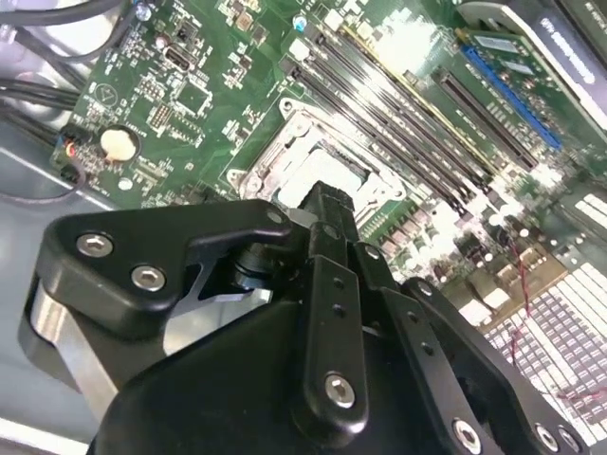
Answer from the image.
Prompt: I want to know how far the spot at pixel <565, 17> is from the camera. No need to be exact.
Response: 14 cm

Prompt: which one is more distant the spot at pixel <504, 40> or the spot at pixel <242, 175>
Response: the spot at pixel <242, 175>

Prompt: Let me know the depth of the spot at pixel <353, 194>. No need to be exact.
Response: 25 cm

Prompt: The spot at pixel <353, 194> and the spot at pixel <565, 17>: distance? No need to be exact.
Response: 14 cm

